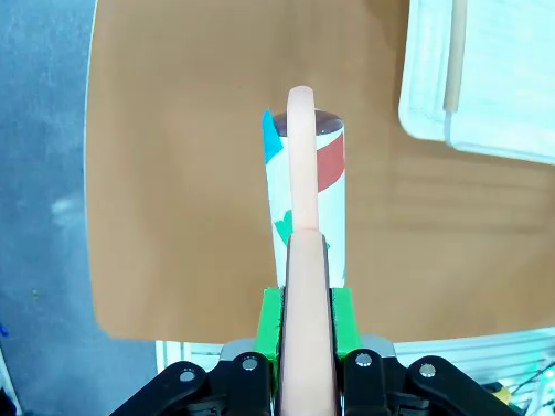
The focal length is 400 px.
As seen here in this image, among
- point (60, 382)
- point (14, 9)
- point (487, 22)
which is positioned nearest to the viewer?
point (487, 22)

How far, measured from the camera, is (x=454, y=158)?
499mm

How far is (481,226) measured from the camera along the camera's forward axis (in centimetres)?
52.5

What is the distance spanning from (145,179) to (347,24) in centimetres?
31.1

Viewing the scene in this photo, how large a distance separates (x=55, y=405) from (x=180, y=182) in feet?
5.474

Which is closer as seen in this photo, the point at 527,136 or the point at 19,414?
the point at 527,136

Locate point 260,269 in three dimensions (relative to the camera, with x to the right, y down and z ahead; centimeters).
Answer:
(-2.2, 7.9, 50.9)

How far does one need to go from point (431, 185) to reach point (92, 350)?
1487 millimetres

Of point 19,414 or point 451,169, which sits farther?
point 19,414

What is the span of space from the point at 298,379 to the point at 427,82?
0.456 metres

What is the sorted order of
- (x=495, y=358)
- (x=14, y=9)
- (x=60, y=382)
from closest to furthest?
(x=495, y=358) < (x=14, y=9) < (x=60, y=382)

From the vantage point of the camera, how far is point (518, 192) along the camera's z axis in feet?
1.702

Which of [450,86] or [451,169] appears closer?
[450,86]

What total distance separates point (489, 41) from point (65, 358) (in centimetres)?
177.2

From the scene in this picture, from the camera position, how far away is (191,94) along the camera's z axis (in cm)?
45.3

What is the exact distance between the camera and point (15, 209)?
130.3 centimetres

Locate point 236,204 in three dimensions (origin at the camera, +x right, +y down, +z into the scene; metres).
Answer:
(-0.050, -0.004, 0.488)

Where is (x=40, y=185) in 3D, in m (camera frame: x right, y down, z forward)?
(-0.875, -0.079, 1.295)

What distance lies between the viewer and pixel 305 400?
0.319 ft

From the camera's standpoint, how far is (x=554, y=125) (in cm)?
49.5

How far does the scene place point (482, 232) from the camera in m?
0.527

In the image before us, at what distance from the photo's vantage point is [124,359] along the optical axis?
4.827 ft

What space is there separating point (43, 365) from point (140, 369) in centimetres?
46.9
